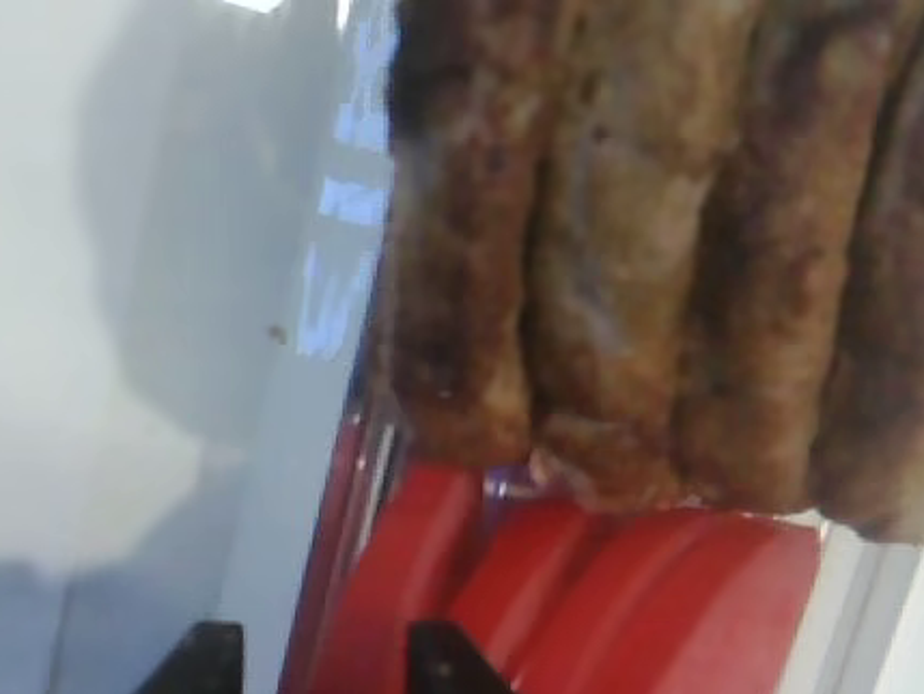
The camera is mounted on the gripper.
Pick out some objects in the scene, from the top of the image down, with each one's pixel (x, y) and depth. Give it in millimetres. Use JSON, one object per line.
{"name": "brown grilled sausage", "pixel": [470, 100], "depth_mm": 94}
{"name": "brown grilled sausage", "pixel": [647, 113], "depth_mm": 100}

